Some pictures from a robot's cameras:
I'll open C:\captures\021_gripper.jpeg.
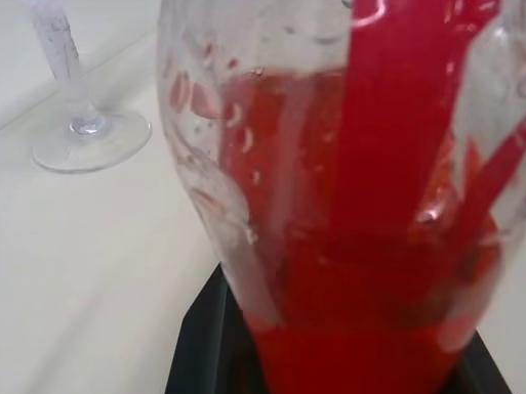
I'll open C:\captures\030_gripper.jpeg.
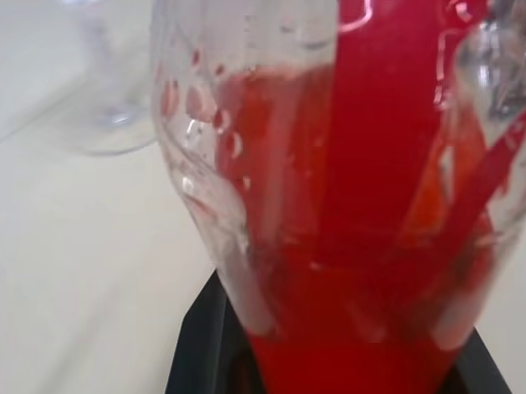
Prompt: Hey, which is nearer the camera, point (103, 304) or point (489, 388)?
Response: point (489, 388)

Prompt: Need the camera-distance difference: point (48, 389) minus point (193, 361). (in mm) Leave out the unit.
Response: 88

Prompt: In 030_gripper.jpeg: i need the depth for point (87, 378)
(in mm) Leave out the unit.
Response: 152

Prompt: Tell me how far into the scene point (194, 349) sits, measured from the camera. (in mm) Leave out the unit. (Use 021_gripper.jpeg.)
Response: 61

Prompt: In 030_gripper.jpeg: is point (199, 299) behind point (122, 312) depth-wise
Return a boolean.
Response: false

